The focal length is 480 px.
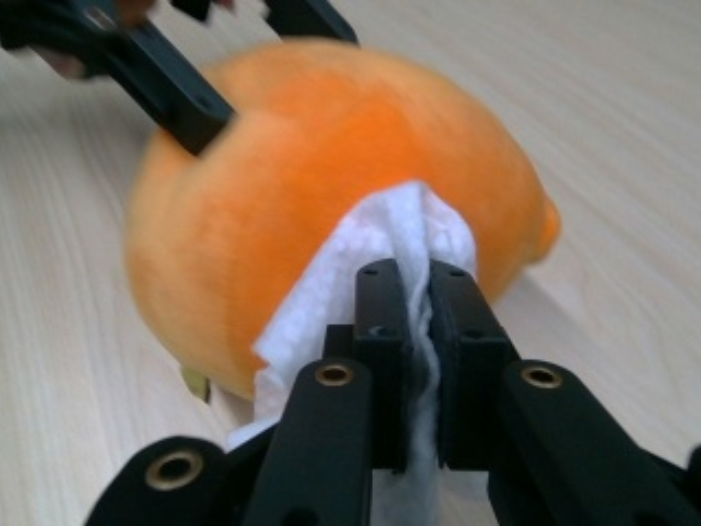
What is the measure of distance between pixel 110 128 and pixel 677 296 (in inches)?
12.18

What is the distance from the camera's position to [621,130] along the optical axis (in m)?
0.279

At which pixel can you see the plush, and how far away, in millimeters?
[314, 165], 126 millimeters

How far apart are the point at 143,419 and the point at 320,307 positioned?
4.54 inches

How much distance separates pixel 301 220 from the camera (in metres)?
0.112

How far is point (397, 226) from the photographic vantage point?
0.338 ft

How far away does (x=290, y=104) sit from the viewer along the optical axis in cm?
13.3

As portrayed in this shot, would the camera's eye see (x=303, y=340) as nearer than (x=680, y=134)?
Yes

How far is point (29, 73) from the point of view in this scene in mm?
316

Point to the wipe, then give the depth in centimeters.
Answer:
[358, 264], 10.1 centimeters

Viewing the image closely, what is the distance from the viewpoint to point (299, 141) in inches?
5.01

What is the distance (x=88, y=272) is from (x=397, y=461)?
0.624ft

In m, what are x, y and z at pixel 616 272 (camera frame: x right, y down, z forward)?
(0.122, 0.005, 0.214)

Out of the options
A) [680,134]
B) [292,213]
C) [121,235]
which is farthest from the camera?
[680,134]

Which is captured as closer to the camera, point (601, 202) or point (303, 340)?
point (303, 340)

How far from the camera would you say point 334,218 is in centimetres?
11.1

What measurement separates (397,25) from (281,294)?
1.036 feet

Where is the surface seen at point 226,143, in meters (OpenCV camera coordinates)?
(-0.034, -0.033, 0.132)

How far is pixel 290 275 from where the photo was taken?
4.32 inches
